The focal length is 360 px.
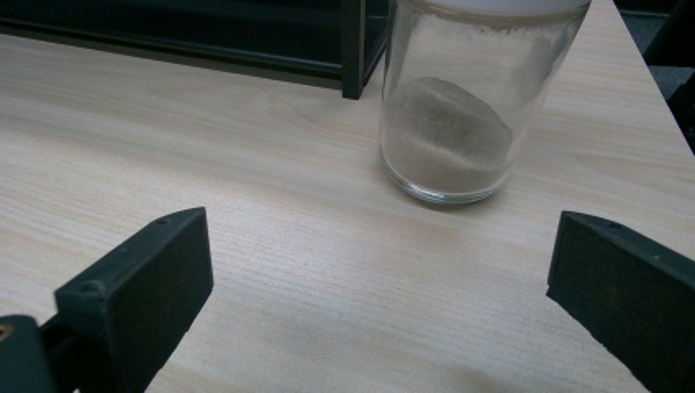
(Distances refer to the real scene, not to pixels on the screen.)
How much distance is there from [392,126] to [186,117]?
14.5 cm

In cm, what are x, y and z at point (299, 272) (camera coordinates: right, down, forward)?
(-2.1, 3.4, 15.7)

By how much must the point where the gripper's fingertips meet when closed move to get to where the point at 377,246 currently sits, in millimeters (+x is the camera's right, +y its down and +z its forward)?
(6, 17, 54)

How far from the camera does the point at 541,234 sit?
170 millimetres

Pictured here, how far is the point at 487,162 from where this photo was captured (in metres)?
0.158

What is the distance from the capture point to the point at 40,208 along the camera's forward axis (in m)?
0.180

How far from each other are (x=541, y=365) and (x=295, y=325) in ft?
0.307

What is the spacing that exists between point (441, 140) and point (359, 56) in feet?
0.339

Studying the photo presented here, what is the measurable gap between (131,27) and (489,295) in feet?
1.111

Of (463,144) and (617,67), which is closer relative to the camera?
(463,144)

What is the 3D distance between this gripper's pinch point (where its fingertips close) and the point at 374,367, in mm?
59

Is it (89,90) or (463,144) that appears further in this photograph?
(89,90)

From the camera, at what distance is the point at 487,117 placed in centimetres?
14.0

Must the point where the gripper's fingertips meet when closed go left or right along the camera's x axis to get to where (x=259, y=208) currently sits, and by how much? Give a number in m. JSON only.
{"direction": "left", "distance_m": 0.053}

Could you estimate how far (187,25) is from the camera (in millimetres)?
299

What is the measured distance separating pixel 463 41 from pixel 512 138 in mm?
52

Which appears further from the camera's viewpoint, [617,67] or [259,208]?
[617,67]

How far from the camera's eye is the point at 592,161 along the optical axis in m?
0.204

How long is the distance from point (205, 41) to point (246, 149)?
0.403 ft

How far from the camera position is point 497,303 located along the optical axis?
0.483 ft

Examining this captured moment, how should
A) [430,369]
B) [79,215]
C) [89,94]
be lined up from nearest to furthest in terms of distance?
[430,369] < [79,215] < [89,94]

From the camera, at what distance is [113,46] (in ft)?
0.980

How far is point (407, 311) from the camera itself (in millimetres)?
145

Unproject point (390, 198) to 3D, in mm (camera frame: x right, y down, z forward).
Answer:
(23, 1, 186)

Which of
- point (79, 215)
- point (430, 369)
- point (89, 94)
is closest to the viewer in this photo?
point (430, 369)

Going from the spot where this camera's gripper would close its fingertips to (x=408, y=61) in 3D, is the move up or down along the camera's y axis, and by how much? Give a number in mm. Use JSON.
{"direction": "up", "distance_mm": 59}

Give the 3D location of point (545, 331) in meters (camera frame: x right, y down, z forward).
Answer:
(0.078, 0.053, 0.139)
